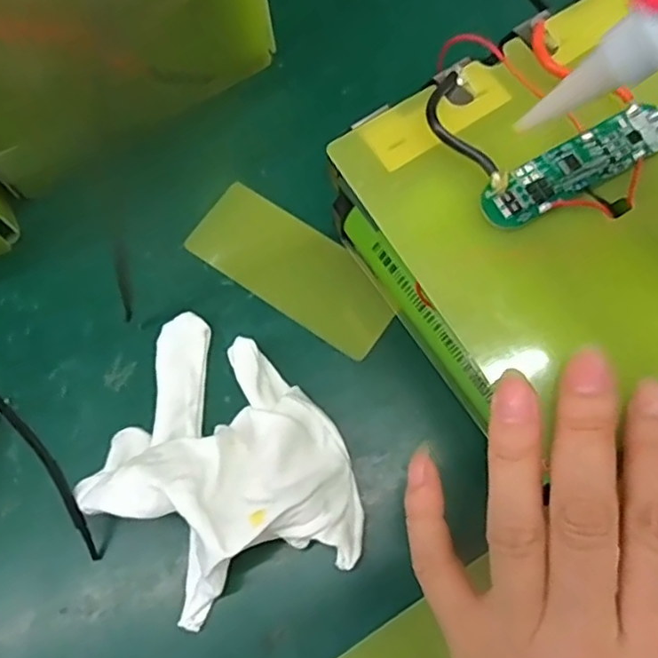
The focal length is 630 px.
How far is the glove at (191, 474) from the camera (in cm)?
23.6
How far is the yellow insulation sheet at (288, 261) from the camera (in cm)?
28.0
